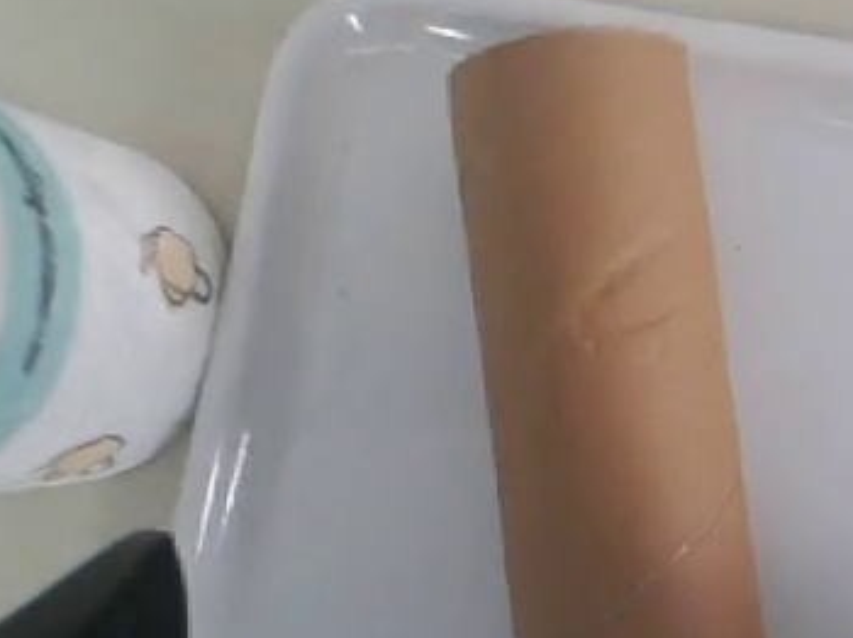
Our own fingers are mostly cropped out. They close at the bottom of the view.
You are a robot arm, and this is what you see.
the paper towel roll at (23,271) forward distance from tips along the tool axis	10.7 cm.
the paper towel roll at (23,271) side-to-side offset from the jaws	Left 10.3 cm.
